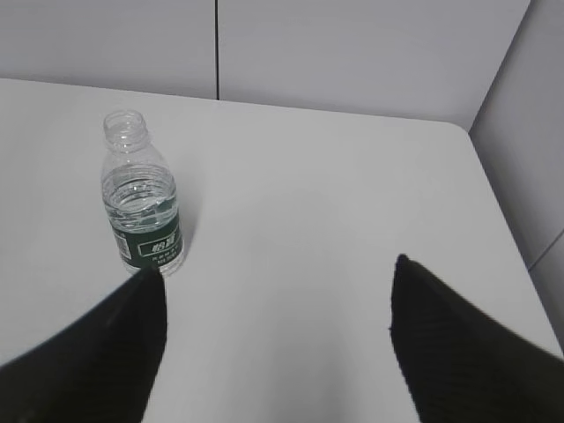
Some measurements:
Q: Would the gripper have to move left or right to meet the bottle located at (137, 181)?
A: Left
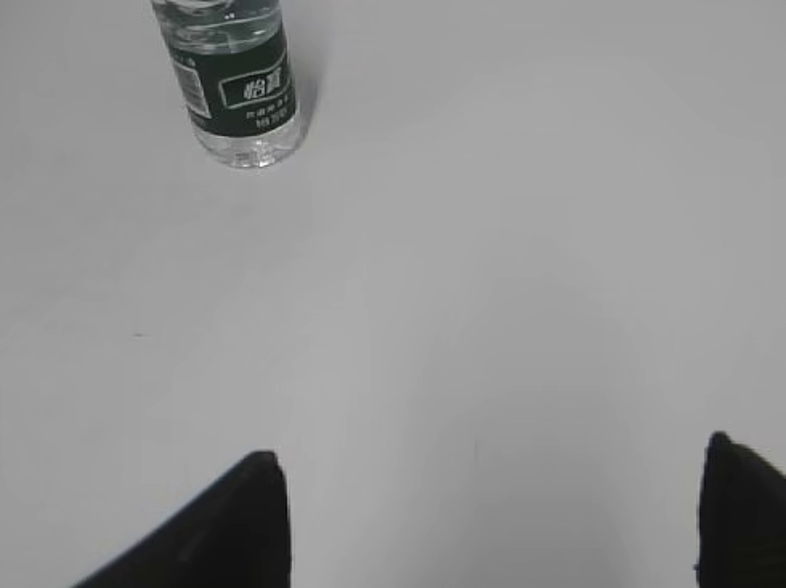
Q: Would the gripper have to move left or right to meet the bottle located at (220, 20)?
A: Left
